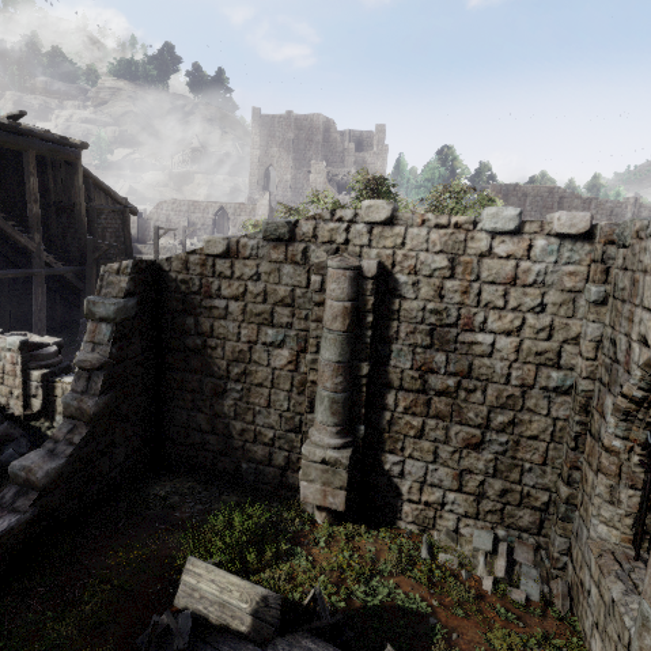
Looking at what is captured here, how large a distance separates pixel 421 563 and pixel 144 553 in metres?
5.14

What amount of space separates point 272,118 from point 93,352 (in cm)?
6207

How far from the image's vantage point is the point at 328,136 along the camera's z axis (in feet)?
207

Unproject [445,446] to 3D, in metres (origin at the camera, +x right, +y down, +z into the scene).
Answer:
(2.42, 2.40, 9.00)

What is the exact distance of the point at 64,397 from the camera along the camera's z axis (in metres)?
9.05

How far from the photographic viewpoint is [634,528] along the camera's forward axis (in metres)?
6.82

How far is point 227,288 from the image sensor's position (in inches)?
385

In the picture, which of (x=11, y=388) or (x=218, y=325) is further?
(x=11, y=388)

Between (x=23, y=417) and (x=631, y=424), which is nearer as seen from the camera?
(x=631, y=424)

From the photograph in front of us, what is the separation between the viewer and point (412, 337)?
8772mm

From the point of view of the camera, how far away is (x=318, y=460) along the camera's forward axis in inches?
355

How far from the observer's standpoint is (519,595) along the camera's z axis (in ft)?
26.2

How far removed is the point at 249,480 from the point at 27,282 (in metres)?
15.7

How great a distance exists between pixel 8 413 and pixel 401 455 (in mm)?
10484

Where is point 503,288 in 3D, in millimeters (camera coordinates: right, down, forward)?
(3316, -713, 8088)

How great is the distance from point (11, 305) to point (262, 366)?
50.6 ft

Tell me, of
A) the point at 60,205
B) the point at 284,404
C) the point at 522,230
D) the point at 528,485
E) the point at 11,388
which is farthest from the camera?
the point at 60,205

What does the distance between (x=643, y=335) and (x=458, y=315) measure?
3046 millimetres

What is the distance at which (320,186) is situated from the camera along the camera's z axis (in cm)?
5567

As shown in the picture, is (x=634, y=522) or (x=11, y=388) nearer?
(x=634, y=522)

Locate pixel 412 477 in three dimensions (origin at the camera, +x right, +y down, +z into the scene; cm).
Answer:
(182, 313, 935)

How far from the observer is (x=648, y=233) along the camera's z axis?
595cm

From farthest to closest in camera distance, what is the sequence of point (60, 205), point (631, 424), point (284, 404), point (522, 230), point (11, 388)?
point (60, 205) → point (11, 388) → point (284, 404) → point (522, 230) → point (631, 424)
